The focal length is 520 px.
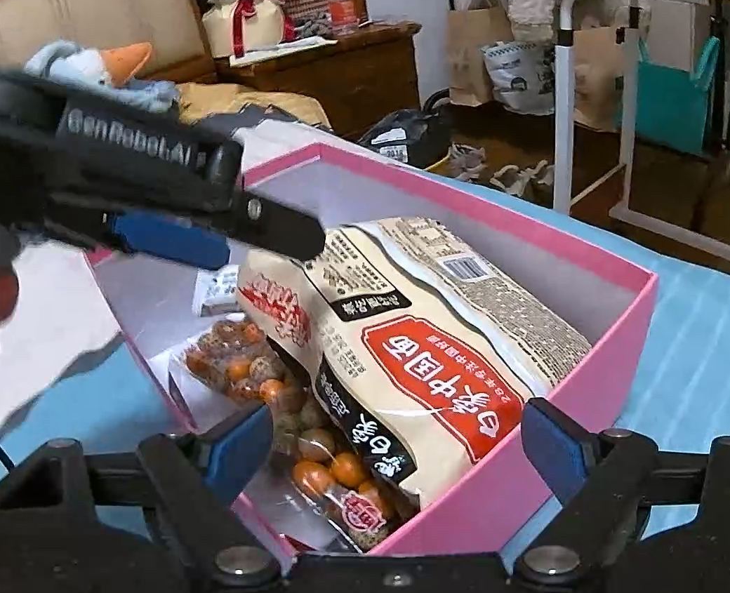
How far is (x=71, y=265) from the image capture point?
57.5 centimetres

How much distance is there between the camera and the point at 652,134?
117.0 cm

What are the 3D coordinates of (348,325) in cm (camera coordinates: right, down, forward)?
(-0.7, 1.3, 23.2)

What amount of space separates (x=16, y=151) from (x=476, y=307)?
20.7 centimetres

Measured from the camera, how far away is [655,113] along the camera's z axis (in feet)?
3.717

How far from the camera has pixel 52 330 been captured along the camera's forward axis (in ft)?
1.543

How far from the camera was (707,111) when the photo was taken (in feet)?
3.874

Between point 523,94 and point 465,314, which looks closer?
point 465,314

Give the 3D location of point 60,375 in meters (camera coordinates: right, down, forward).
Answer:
(-0.272, 0.071, 0.409)

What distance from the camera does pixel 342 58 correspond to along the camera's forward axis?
1.103 metres

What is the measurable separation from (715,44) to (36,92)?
4.861ft

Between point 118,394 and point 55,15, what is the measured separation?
969 millimetres

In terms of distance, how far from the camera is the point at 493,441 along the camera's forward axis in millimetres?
190

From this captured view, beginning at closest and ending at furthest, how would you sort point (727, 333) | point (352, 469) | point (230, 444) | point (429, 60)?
point (230, 444) < point (352, 469) < point (727, 333) < point (429, 60)

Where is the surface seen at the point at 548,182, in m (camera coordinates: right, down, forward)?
(0.521, -0.327, 1.412)

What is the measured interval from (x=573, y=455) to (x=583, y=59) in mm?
1424

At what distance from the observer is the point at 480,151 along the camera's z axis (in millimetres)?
1518

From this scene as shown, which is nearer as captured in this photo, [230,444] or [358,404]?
[230,444]

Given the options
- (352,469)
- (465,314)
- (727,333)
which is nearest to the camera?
(352,469)

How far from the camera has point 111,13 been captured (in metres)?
0.946

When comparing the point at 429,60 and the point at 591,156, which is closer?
the point at 591,156

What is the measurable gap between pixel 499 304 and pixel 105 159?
197 mm

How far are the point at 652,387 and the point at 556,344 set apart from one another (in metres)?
0.109
